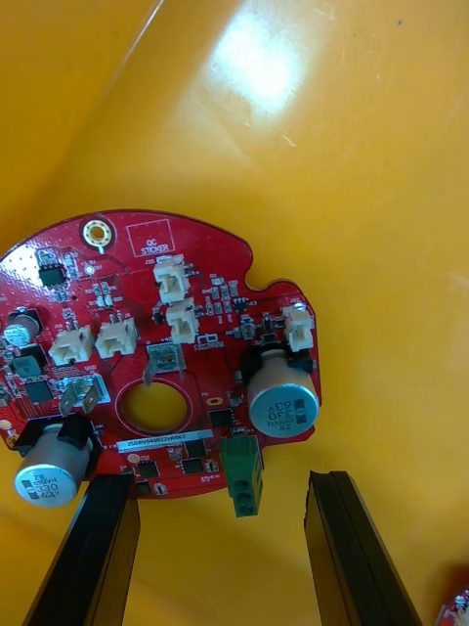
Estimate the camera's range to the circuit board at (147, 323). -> Around 9.2 cm.
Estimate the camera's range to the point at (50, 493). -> Around 9.5 cm.
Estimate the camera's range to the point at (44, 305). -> Around 8.9 cm.
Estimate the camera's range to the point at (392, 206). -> Around 9.6 cm.
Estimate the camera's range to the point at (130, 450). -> Around 11.1 cm.
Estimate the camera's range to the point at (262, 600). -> Around 13.6 cm.
